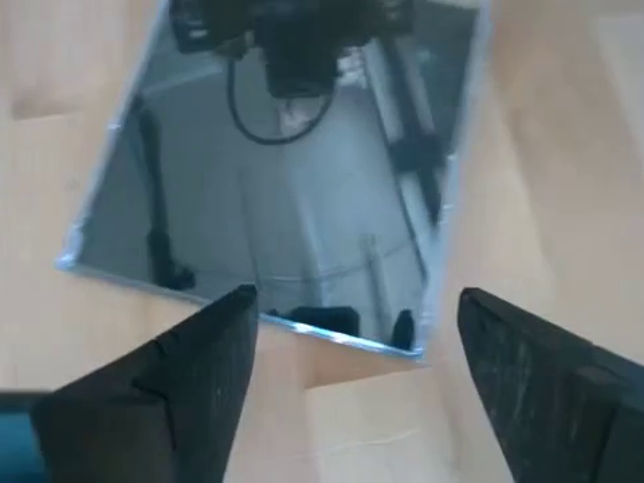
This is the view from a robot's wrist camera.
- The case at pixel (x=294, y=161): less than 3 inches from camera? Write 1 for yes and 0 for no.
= 0
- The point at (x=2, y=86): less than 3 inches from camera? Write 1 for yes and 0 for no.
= 0
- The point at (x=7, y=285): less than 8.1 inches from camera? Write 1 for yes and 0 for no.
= 1
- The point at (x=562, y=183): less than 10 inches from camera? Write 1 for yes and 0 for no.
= 1
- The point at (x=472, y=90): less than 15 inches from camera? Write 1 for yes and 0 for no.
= 1
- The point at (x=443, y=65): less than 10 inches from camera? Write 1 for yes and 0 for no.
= 1
